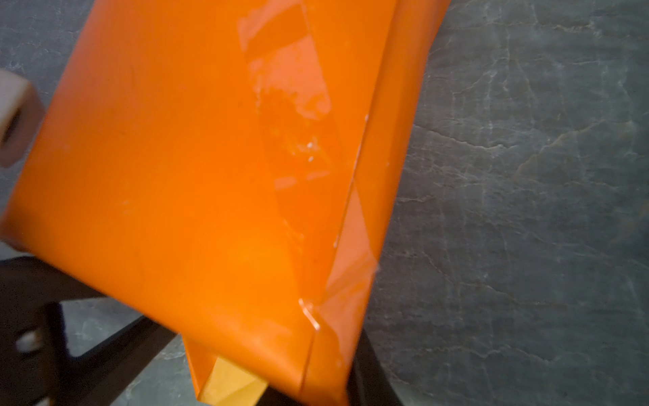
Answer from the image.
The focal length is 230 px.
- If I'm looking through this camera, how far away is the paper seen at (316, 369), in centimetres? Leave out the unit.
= 6
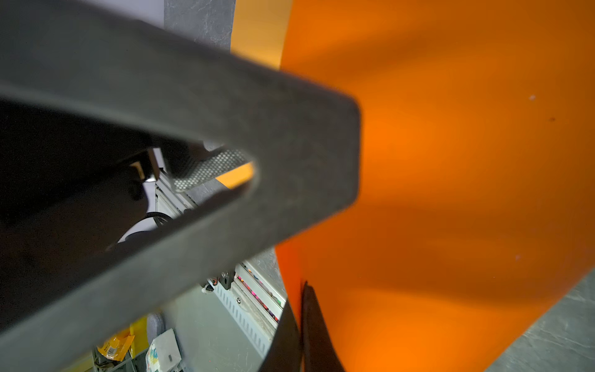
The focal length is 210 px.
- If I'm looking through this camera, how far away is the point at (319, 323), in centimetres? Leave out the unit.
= 7
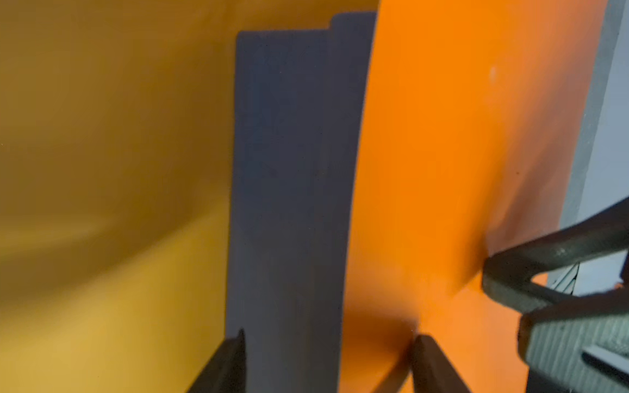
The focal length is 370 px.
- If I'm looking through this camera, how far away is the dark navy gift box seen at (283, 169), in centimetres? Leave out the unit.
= 11
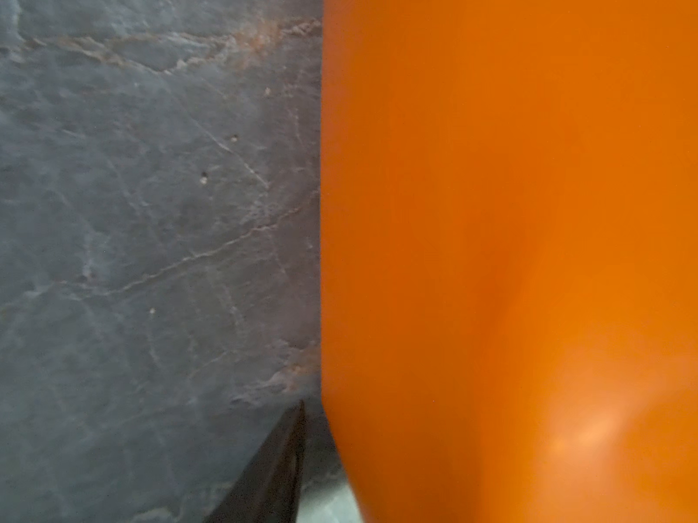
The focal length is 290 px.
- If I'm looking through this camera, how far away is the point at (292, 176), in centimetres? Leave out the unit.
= 10
